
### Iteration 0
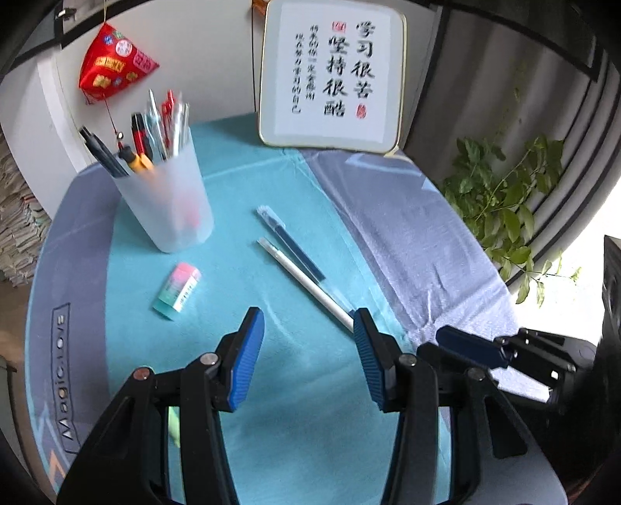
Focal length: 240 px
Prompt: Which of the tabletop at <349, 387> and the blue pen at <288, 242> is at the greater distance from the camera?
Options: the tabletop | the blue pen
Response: the blue pen


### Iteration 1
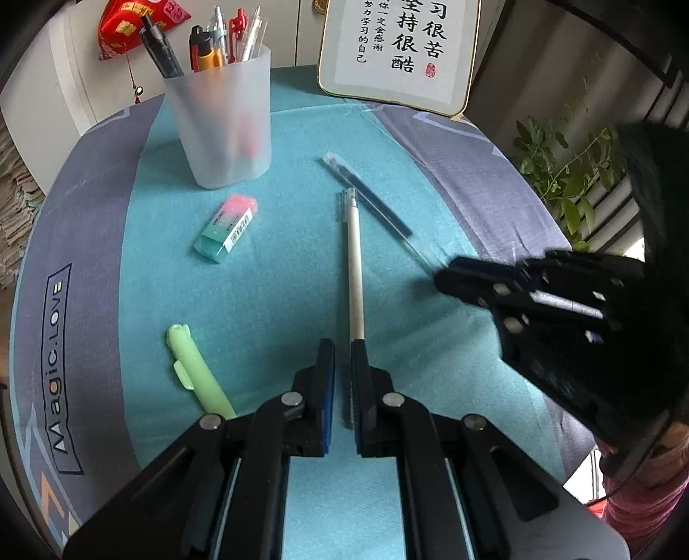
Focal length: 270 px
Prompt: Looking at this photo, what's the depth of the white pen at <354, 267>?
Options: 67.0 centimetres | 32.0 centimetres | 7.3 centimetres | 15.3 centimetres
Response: 15.3 centimetres

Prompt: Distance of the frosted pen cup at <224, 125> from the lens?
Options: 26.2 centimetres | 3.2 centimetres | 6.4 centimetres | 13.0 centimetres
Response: 13.0 centimetres

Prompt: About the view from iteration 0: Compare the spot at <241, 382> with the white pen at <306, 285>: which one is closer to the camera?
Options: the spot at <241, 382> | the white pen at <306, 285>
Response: the spot at <241, 382>

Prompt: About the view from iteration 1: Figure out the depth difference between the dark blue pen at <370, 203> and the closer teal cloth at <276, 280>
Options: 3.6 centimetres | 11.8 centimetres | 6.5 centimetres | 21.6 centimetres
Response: 3.6 centimetres

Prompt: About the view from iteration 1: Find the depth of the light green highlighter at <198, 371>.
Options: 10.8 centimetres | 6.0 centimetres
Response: 10.8 centimetres

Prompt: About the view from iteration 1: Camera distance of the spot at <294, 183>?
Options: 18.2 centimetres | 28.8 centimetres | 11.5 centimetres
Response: 18.2 centimetres

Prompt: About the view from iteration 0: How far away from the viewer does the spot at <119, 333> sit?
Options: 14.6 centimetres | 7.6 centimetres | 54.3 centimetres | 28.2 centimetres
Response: 14.6 centimetres

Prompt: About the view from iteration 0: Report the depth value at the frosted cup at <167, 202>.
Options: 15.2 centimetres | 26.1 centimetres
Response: 15.2 centimetres

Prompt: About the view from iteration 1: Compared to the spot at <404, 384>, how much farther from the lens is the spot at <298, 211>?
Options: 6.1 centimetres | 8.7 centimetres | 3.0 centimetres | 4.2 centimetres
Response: 4.2 centimetres

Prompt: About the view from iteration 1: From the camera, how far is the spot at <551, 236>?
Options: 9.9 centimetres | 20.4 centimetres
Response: 20.4 centimetres

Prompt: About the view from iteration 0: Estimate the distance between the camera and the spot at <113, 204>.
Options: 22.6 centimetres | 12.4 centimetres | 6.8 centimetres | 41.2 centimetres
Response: 22.6 centimetres

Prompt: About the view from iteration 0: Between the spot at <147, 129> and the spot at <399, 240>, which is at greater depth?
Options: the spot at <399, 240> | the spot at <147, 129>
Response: the spot at <399, 240>

